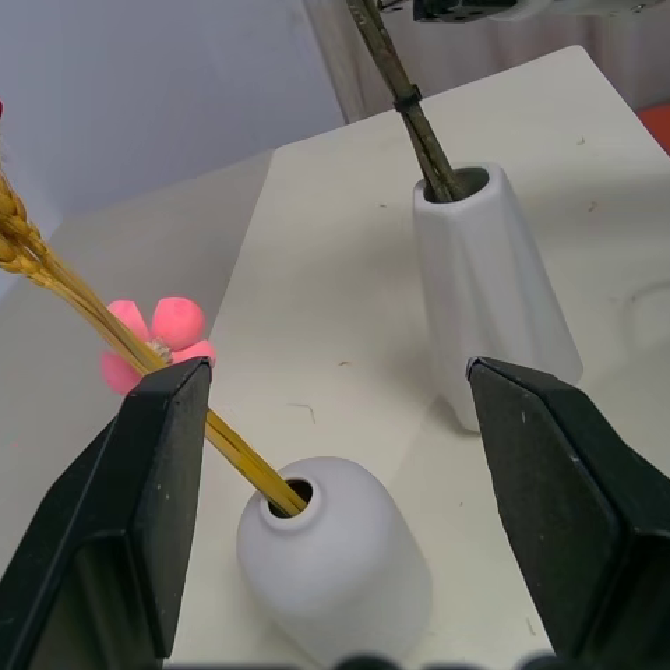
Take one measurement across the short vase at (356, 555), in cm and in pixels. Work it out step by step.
True span ≈ 7.0 cm
Edges: (268, 614), (405, 523)
Span in the image = √((405 − 268)² + (614 − 523)²) = 164 px
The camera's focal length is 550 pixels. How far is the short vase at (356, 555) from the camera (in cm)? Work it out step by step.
Distance from the camera = focal length × true span ÷ span in the image = 550 × 7.0 ÷ 164 = 23.5 cm
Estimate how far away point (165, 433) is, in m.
0.073
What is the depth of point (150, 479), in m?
0.066
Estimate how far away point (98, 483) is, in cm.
6.6
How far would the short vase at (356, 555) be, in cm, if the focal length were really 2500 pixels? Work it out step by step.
Distance from the camera = focal length × true span ÷ span in the image = 2500 × 7.0 ÷ 164 = 106.7 cm
